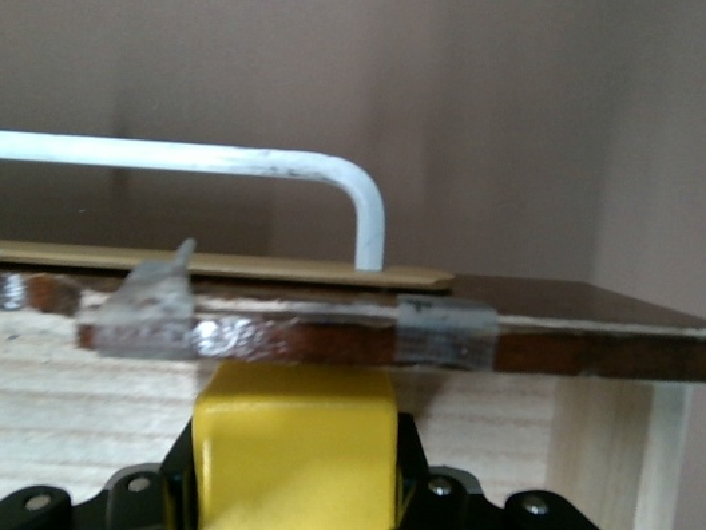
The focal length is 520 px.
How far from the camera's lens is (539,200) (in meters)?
0.28

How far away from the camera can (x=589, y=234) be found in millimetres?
288

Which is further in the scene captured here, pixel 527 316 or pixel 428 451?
pixel 428 451

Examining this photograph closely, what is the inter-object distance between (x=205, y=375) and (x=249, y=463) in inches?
2.16

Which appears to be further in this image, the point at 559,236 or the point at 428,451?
the point at 559,236

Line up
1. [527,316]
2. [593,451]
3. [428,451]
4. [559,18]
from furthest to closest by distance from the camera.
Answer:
[559,18]
[428,451]
[593,451]
[527,316]

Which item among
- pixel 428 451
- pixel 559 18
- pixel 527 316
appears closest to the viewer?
pixel 527 316

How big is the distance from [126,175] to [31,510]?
0.678 feet

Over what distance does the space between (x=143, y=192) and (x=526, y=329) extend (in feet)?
0.77

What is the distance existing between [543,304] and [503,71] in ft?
0.58

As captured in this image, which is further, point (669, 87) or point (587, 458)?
point (669, 87)

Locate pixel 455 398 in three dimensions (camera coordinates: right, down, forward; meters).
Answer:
(0.034, 0.044, 0.175)

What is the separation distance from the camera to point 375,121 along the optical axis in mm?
273

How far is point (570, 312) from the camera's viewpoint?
0.12 meters

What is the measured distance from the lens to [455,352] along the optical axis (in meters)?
0.11

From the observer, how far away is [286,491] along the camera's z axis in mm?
126

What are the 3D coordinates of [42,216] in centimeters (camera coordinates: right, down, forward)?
(-17.2, -2.7, 28.0)

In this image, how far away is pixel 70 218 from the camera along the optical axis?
28.1 centimetres

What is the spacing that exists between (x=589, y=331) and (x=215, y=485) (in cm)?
9.3

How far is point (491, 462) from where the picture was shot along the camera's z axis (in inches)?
7.10

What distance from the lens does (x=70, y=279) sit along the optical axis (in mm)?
117

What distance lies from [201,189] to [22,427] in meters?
0.14

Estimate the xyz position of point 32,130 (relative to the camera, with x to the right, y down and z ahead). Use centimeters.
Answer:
(-17.3, -7.3, 27.2)
